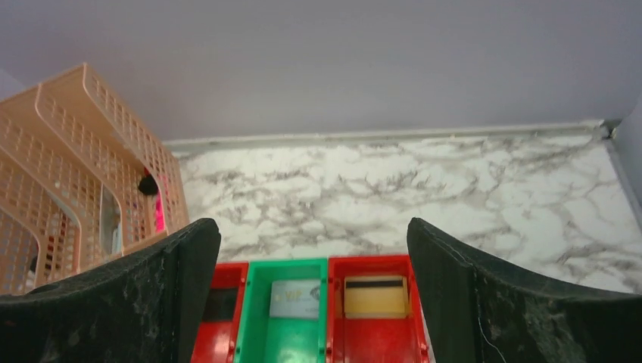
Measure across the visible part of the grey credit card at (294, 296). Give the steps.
Actual span ≈ 5.5 cm
Edge pixels: (293, 317), (295, 280)
Span in pixels = √((295 − 293)² + (317 − 280)²) = 37 px
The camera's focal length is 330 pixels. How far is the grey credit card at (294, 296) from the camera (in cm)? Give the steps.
Depth = focal length × actual span ÷ span in pixels = 330 × 5.5 ÷ 37 = 49.1 cm
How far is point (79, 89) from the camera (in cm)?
56.7
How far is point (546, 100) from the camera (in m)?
0.56
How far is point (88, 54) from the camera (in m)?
0.62
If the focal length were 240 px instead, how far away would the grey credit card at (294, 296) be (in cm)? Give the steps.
Depth = focal length × actual span ÷ span in pixels = 240 × 5.5 ÷ 37 = 35.7 cm
